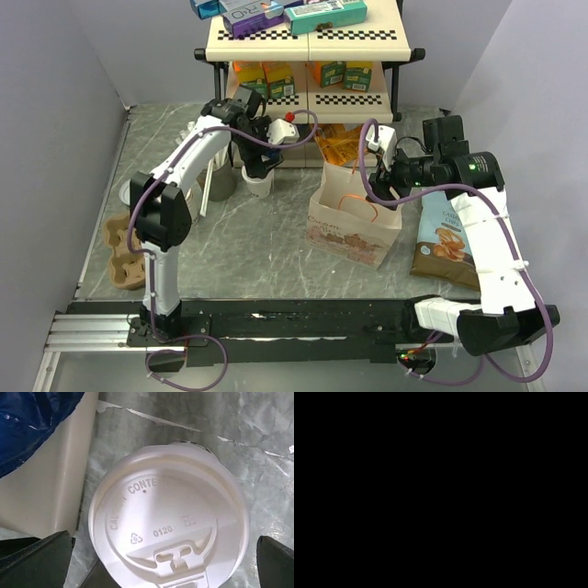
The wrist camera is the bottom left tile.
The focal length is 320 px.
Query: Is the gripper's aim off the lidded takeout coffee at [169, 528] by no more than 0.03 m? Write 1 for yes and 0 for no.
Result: 1
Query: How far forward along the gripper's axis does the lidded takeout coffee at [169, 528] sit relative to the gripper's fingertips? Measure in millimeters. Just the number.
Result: 17
